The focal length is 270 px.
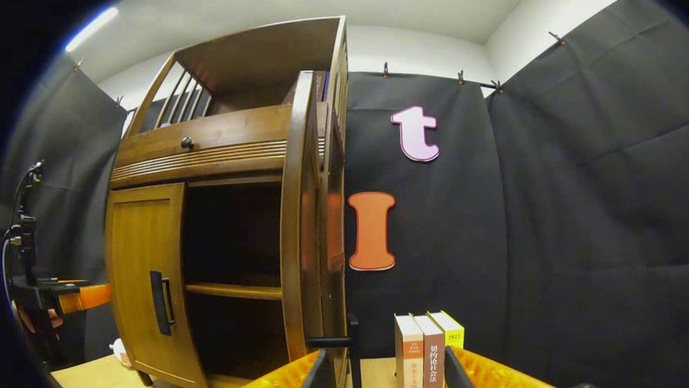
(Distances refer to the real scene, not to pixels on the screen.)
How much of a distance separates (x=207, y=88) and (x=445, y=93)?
1.120 metres

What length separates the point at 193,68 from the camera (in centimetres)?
80.7

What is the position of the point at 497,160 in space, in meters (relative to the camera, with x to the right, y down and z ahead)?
(0.689, -0.197, 1.049)

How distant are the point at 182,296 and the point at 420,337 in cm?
50.5

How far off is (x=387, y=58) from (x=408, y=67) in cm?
18.3

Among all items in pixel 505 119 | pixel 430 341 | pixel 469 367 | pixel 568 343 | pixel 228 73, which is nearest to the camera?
pixel 469 367

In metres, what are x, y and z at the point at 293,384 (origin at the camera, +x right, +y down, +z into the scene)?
(-0.029, 0.100, 0.093)

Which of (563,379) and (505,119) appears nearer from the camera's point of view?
(563,379)

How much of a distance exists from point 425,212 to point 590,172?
659mm

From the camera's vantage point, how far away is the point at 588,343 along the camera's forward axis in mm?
408

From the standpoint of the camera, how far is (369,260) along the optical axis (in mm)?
960

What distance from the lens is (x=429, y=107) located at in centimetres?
114.3

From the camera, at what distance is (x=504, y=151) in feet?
3.500

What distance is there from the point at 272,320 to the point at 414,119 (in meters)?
1.083

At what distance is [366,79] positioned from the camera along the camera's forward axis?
1204 millimetres

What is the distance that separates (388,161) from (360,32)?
1.619 m

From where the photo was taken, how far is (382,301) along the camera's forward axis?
0.919 metres

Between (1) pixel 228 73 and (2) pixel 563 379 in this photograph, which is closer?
(2) pixel 563 379

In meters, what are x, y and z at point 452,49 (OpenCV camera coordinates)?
(0.849, -1.455, 1.819)

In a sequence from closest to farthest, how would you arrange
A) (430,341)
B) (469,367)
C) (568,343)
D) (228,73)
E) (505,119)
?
(469,367) < (430,341) < (568,343) < (228,73) < (505,119)

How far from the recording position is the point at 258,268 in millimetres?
832

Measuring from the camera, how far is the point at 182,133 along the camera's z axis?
1.724 ft

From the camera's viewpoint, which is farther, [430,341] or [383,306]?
[383,306]
